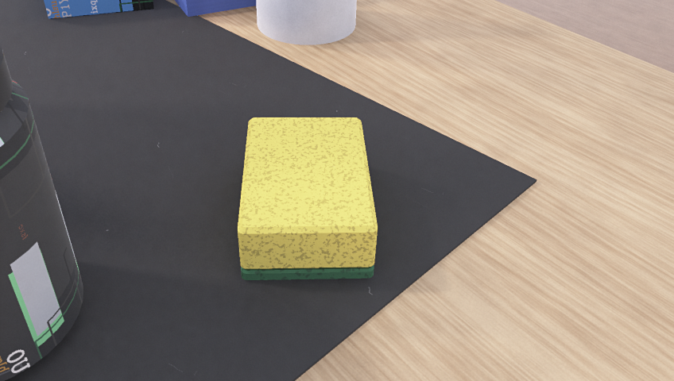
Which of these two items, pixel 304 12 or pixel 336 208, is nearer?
pixel 336 208

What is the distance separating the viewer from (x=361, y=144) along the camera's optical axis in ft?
1.054

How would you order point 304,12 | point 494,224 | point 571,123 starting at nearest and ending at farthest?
point 494,224 → point 571,123 → point 304,12

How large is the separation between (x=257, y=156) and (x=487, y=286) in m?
0.121

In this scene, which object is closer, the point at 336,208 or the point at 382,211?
the point at 336,208

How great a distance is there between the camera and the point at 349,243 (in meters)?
0.276

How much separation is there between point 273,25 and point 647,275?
0.305m

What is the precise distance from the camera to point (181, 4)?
1.695ft

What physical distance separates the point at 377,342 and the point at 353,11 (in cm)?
29.7

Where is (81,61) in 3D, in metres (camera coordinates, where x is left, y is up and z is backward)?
(0.173, 0.088, -0.445)

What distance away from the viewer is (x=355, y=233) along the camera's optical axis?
273mm

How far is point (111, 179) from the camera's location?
34.2cm

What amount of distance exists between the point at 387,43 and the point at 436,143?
13.6 centimetres

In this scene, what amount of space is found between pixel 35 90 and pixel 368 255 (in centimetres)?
25.8

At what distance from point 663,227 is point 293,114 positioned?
212mm

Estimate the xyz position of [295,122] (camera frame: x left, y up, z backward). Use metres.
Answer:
(0.021, 0.035, -0.335)

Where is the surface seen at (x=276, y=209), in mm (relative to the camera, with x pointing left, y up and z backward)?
(26, -8, -280)

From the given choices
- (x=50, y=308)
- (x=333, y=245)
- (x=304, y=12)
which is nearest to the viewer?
(x=50, y=308)

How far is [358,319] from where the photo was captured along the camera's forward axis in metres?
0.272

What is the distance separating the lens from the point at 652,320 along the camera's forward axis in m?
0.278

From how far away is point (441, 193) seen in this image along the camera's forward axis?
1.119 feet

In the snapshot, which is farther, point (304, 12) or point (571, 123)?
point (304, 12)

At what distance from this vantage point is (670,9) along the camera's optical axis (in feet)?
8.909
